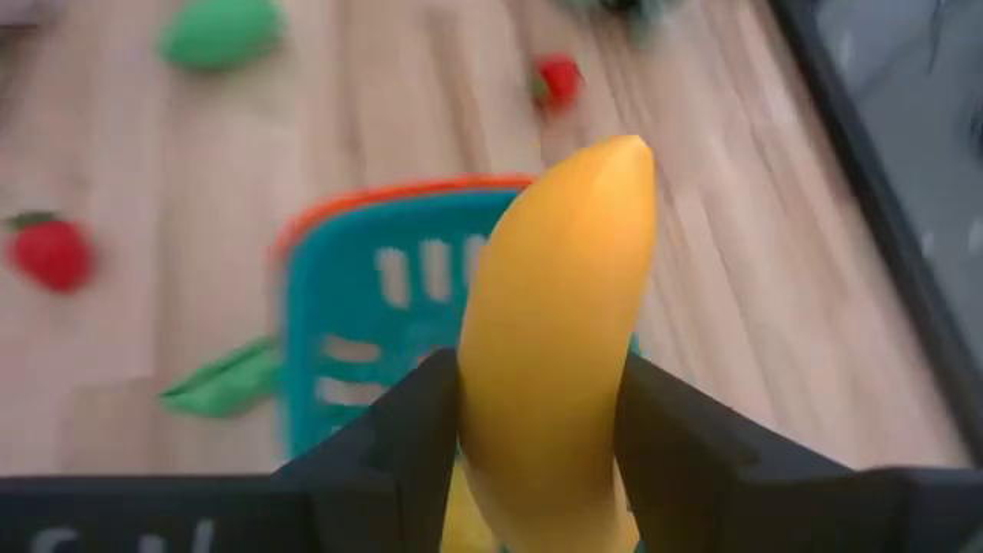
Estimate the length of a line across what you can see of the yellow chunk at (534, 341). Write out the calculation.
True size ≈ 3.1 cm
Edge pixels: (461, 337), (628, 348)
Size in pixels = √((628 - 461)² + (348 - 337)²) = 167 px
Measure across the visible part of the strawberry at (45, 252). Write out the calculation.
True size ≈ 3.7 cm
Edge pixels: (32, 275), (64, 221)
Size in pixels = √((64 - 32)² + (275 - 221)²) = 63 px
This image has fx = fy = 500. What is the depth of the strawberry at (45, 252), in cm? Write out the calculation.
Distance = focal length × true size / size in pixels = 500 × 3.7 / 63 = 29.4 cm
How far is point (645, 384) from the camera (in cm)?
8.5
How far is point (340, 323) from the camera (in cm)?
29.2
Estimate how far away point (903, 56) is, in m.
0.481
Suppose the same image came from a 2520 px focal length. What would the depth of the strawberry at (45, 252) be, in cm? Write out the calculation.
Distance = focal length × true size / size in pixels = 2520 × 3.7 / 63 = 148.0 cm
